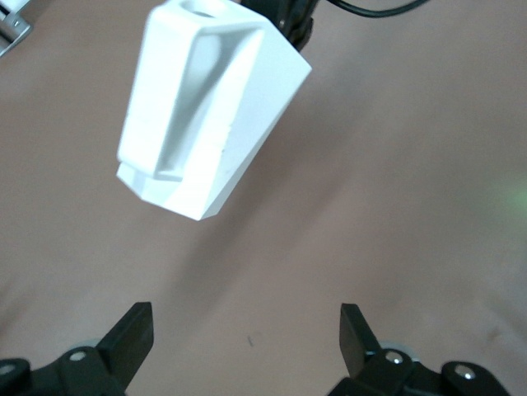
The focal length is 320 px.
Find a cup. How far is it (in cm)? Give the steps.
Position in the image: (207, 108)
Edges: (137, 64), (260, 145)
Span in pixels = sqrt((260 - 137)**2 + (145 - 64)**2) = 147 px
True span ~ 9.8 cm
Distance = focal length * true span / span in pixels = 320 * 9.8 / 147 = 21.3 cm
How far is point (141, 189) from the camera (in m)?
0.221
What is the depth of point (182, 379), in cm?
53.7
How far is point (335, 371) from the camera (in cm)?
56.1
